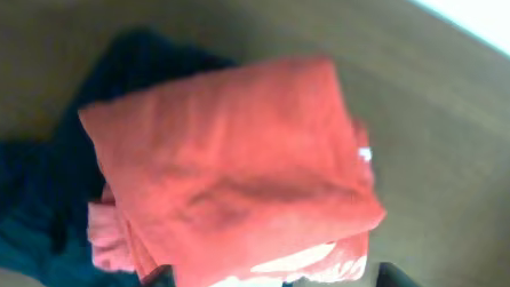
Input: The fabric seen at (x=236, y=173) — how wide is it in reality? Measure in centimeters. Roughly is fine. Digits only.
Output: 23
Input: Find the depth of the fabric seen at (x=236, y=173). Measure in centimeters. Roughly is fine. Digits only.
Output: 30
